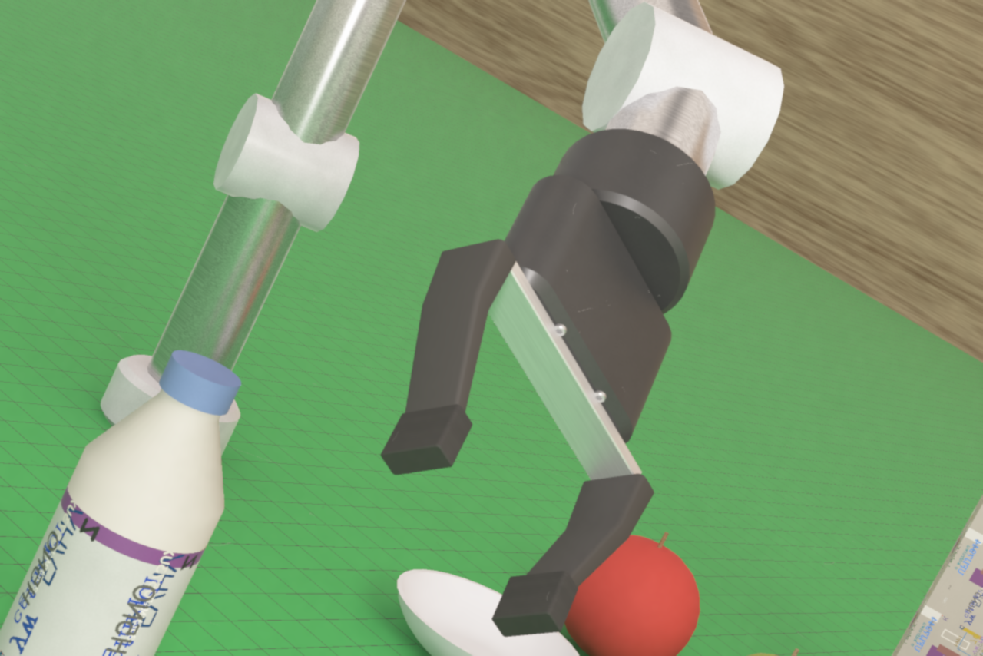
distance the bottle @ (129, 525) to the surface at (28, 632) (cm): 6.4
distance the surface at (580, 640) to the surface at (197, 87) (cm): 140.1
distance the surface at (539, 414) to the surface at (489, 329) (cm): 23.7
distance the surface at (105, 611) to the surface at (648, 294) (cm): 24.9
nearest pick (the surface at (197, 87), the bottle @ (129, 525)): bottle @ (129, 525)
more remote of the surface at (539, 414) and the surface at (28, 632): surface at (539, 414)
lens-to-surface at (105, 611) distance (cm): 81.3
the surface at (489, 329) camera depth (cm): 197.5
